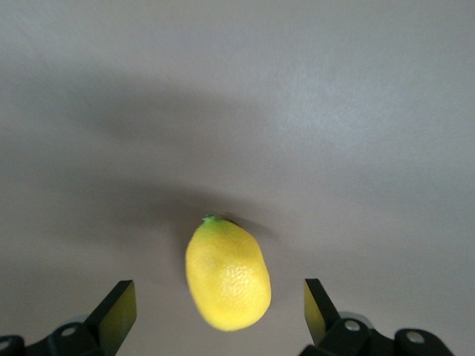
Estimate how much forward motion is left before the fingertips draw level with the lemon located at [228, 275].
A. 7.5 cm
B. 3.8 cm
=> B. 3.8 cm
